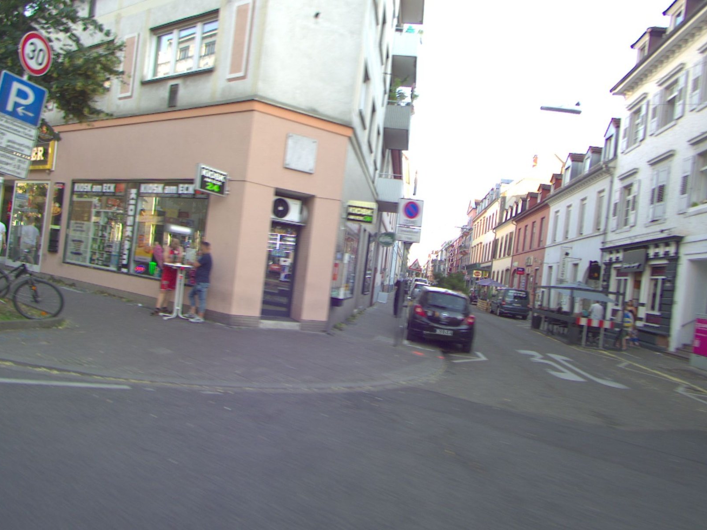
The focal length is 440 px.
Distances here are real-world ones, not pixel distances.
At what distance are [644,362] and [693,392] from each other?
457cm

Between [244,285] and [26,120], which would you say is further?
[244,285]

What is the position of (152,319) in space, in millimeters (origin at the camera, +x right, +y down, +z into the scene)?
(-3991, 1037, 8584)

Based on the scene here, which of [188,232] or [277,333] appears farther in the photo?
[188,232]

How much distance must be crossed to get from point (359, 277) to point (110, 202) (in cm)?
809

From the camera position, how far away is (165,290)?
30.3 feet

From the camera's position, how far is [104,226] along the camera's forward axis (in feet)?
38.5

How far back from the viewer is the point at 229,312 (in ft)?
29.4

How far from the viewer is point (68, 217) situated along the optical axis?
12.4 meters

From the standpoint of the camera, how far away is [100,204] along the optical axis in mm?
11675

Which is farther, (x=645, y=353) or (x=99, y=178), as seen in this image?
(x=645, y=353)

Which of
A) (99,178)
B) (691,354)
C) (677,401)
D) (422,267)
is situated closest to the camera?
(677,401)

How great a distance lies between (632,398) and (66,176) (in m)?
15.0

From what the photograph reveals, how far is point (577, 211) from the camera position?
27572mm

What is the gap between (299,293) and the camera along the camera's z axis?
32.6 feet

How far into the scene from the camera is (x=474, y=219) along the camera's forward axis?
7279 cm

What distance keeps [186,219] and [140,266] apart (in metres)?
5.40

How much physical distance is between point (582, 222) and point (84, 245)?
2627 cm

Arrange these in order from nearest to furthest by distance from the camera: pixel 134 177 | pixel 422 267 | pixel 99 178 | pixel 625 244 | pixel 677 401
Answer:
pixel 677 401 < pixel 134 177 < pixel 99 178 < pixel 625 244 < pixel 422 267

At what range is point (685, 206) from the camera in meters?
16.4

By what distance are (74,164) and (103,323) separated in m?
7.07

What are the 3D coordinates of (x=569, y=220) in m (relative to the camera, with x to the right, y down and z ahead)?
(14.41, -2.83, 29.27)

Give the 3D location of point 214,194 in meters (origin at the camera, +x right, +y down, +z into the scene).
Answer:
(-2.96, -1.43, 9.29)
